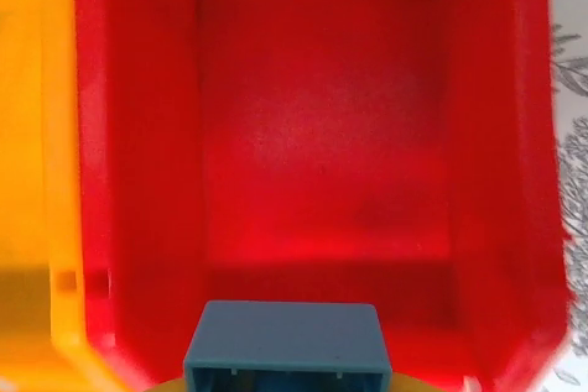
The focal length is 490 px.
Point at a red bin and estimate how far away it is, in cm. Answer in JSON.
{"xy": [316, 99], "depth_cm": 19.5}
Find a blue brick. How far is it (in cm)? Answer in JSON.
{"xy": [289, 377], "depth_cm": 7.6}
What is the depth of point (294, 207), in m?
0.197
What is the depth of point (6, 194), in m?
0.216
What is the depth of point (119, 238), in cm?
13.2
